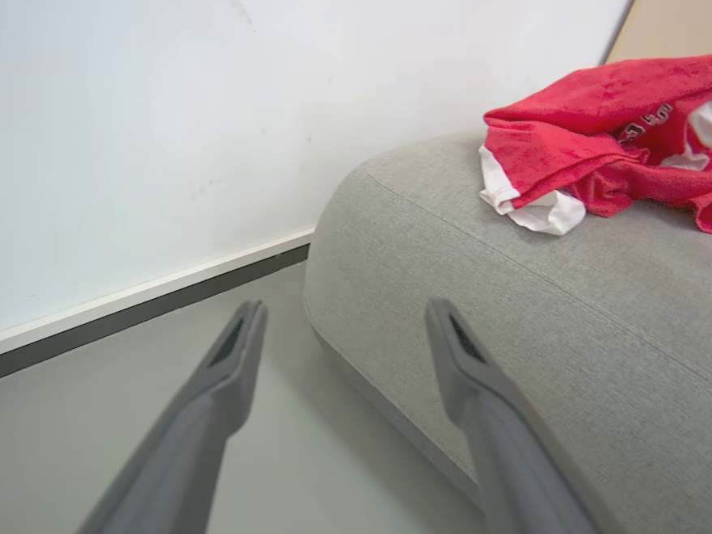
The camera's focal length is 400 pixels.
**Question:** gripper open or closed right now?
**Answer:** The gripper is open.

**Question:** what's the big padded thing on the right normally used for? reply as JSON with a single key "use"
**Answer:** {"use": "sitting on"}

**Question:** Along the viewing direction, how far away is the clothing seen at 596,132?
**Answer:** 0.379 m

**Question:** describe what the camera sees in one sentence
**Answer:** A crumpled red and white cloth lies on a rounded grey upholstered piece of furniture next to a white wall, with two gripper fingers in the foreground.

